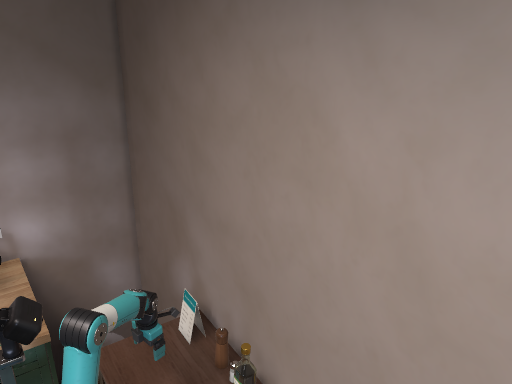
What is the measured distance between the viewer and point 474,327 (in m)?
0.929

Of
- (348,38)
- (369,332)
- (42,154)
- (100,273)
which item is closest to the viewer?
(348,38)

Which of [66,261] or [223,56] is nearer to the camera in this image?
[223,56]

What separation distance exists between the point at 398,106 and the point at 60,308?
225.4cm

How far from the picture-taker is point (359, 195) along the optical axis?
1.114m

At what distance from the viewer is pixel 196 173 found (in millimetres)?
1836

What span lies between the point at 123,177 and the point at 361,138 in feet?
5.595

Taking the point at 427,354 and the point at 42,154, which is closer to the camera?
the point at 427,354

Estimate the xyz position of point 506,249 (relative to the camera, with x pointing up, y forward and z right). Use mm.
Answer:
(-100, 836, 438)

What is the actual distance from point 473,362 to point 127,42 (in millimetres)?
1848

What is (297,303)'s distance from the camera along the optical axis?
4.736ft

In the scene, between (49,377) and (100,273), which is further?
(100,273)

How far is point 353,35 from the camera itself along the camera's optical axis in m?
1.019

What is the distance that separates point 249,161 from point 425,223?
65.3cm

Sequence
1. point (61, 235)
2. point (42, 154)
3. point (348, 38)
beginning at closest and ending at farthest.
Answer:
point (348, 38)
point (42, 154)
point (61, 235)

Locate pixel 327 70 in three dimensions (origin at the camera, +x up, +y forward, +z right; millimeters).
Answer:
(281, 1109, 166)

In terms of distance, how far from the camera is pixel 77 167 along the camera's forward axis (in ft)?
7.672

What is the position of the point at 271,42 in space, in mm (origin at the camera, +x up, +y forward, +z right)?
(394, 1261, 41)

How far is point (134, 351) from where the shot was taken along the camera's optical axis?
188.3cm

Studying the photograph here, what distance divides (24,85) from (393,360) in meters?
1.832

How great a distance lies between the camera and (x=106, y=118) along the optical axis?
2326 millimetres

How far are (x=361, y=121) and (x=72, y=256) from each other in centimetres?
194.3

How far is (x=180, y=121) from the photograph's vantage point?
72.89 inches
